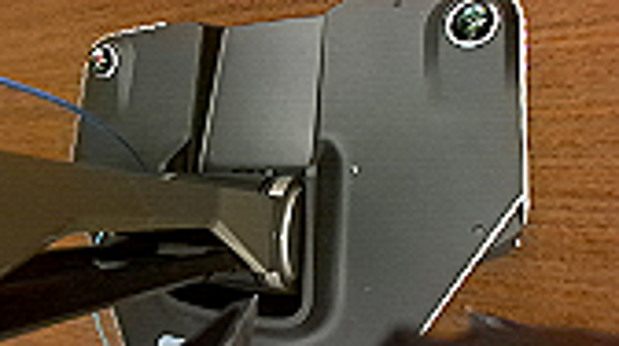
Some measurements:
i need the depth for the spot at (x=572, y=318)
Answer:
0.500 metres
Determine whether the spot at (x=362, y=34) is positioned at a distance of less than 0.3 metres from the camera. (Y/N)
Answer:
N
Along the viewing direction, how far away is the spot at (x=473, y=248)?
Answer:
0.371 metres
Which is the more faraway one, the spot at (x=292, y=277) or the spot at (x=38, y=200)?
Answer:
the spot at (x=292, y=277)
